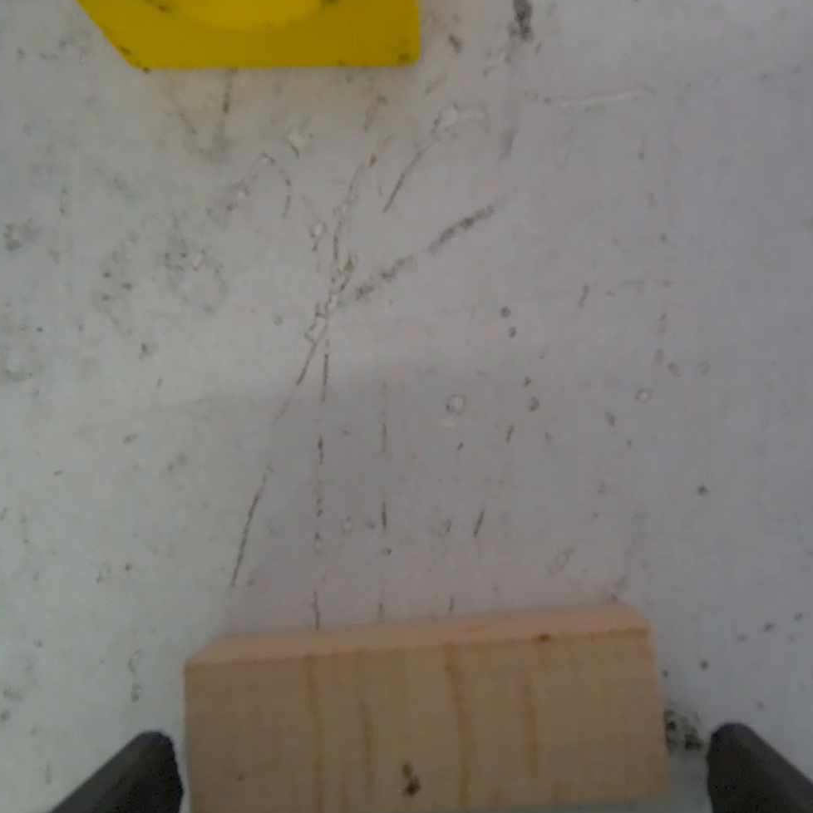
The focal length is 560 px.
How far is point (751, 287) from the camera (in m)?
0.105
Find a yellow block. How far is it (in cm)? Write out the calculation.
Location: (187, 10)
Edges: (86, 10), (418, 10)
Apparent size = 418 − 86 = 332 px
Actual size ≈ 5.8 cm
Depth = focal length × actual size / apparent size = 560 × 5.8 / 332 = 9.8 cm
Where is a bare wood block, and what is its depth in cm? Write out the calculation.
Location: (491, 710)
Edges: (187, 734), (661, 698)
Apparent size = √((661 − 187)² + (734 − 698)²) = 475 px
Actual size ≈ 7.6 cm
Depth = focal length × actual size / apparent size = 560 × 7.6 / 475 = 9.0 cm
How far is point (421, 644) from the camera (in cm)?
9.1
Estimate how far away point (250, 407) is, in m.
0.107
